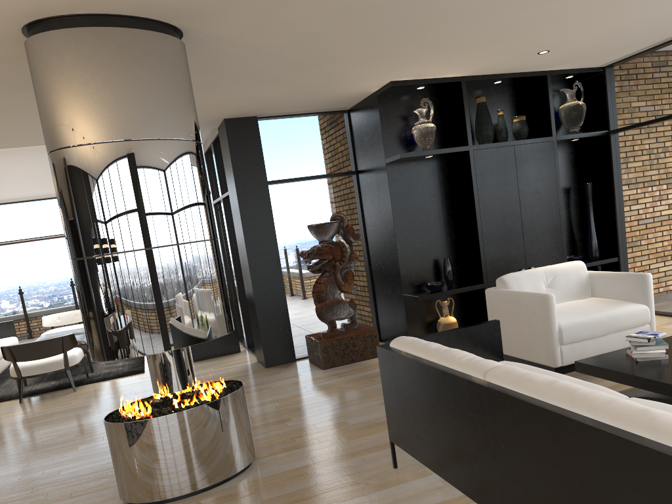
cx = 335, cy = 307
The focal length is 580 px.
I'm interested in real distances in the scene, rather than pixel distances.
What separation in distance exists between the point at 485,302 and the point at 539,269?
1.23m

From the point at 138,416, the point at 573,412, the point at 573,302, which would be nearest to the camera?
the point at 573,412

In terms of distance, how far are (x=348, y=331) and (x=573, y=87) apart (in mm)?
3805

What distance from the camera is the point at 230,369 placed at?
6.70 m

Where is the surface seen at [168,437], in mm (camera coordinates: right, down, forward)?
(-967, 752, 3355)

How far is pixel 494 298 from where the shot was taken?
190 inches

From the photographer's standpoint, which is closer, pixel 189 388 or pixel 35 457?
pixel 189 388

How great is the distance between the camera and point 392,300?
21.2 ft

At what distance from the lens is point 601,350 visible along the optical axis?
14.4 feet

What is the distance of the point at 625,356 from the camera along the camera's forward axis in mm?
3766

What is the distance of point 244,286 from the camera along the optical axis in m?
7.44

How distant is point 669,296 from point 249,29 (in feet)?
16.6

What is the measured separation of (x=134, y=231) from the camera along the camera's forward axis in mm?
3200

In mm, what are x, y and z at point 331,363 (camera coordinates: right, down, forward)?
(-45, 590, 6065)

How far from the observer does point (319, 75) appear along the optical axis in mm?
4960

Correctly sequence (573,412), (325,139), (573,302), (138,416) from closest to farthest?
(573,412) → (138,416) → (573,302) → (325,139)

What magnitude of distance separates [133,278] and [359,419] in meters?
2.01

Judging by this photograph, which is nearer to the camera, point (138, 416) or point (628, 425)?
point (628, 425)

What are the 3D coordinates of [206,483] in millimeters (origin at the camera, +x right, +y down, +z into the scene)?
(-777, 1058, 3473)

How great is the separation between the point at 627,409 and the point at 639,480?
8.4 inches

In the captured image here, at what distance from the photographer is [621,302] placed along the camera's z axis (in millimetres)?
4629

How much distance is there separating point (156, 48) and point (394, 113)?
3.20 meters
